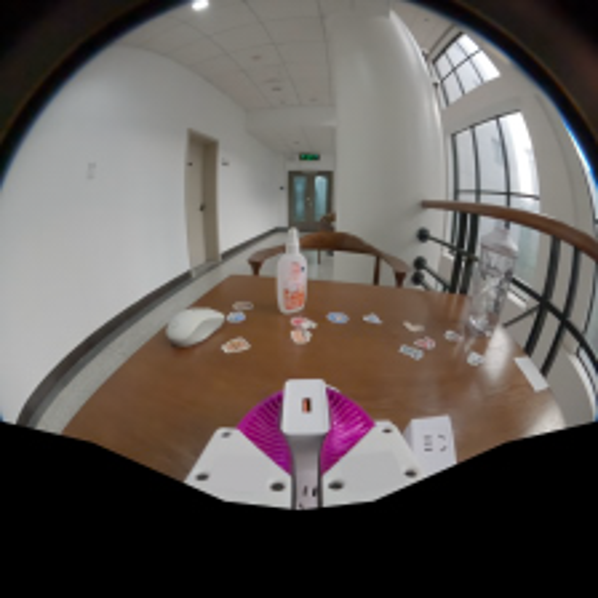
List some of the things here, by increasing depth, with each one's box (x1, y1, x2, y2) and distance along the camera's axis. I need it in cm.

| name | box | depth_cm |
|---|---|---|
| white paper card | [403, 416, 457, 475] | 14.2 |
| small sticker | [467, 352, 486, 366] | 28.3 |
| clear plastic bottle | [467, 222, 518, 336] | 29.9 |
| white computer mouse | [166, 307, 224, 347] | 31.0 |
| small sticker | [222, 336, 251, 352] | 32.9 |
| small sticker | [414, 336, 435, 350] | 33.6 |
| small sticker | [291, 328, 312, 344] | 35.6 |
| white spray bottle | [278, 227, 307, 315] | 38.9 |
| brown wooden chair | [248, 232, 408, 288] | 107.2 |

